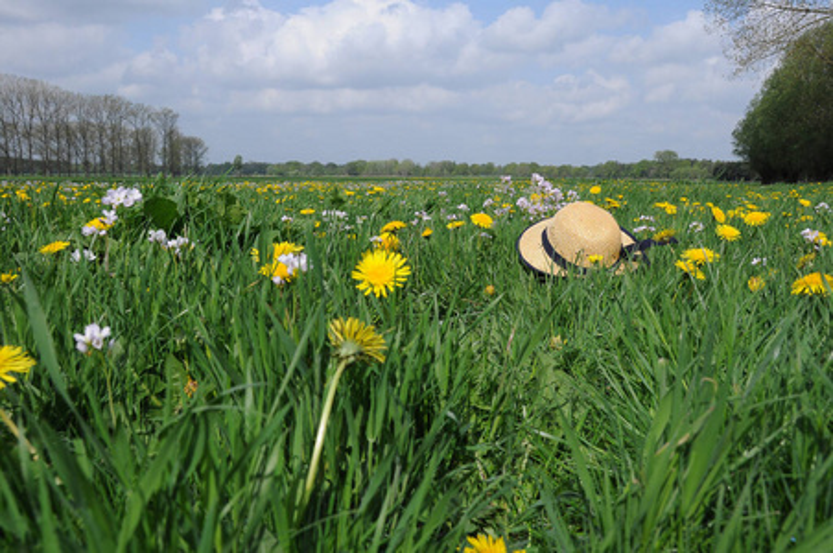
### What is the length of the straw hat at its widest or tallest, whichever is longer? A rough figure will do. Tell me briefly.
It's 0.3 m long.

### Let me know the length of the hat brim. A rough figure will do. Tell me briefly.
It's 0.3 m long.

